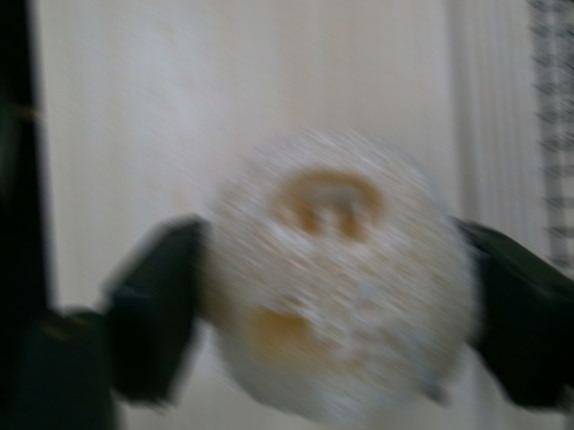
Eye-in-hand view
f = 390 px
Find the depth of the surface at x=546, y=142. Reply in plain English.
The depth of the surface at x=546, y=142 is 17.9 cm.
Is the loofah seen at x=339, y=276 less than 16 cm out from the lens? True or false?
true
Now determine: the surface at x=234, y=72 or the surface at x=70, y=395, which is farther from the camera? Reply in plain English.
Between the surface at x=234, y=72 and the surface at x=70, y=395, the one lying at greater depth is the surface at x=234, y=72.
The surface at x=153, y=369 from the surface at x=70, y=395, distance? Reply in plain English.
The estimated distance from the surface at x=70, y=395 to the surface at x=153, y=369 is 2.2 cm.
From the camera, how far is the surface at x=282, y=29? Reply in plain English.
The surface at x=282, y=29 is at a depth of 19.0 cm.
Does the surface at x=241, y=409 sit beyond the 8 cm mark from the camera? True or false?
true
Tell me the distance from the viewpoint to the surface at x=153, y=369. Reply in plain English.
Looking through the camera, the surface at x=153, y=369 is about 7.1 cm away.
